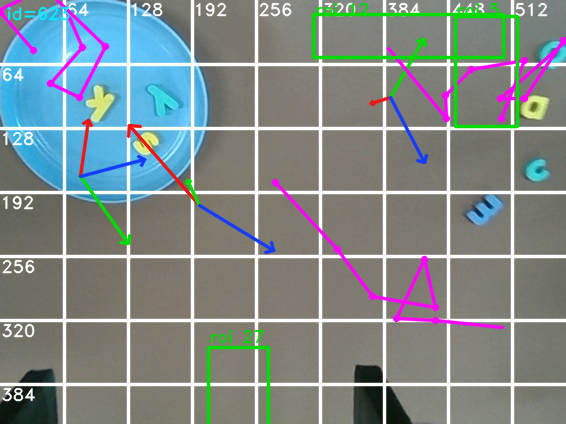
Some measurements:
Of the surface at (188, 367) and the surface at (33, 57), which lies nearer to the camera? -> surface at (33, 57)
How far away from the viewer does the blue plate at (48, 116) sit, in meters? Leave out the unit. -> 0.474
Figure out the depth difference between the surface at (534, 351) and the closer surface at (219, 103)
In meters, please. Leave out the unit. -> 0.181
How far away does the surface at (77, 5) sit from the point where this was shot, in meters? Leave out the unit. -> 0.426
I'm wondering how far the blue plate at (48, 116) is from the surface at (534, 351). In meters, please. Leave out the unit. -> 0.650
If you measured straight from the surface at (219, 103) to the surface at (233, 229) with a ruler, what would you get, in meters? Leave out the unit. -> 0.141
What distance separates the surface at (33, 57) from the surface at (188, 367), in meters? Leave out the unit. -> 0.398
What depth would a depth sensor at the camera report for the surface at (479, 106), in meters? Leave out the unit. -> 0.540
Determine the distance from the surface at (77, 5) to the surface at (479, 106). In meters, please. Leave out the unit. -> 0.411
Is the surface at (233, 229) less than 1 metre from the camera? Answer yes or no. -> Yes.
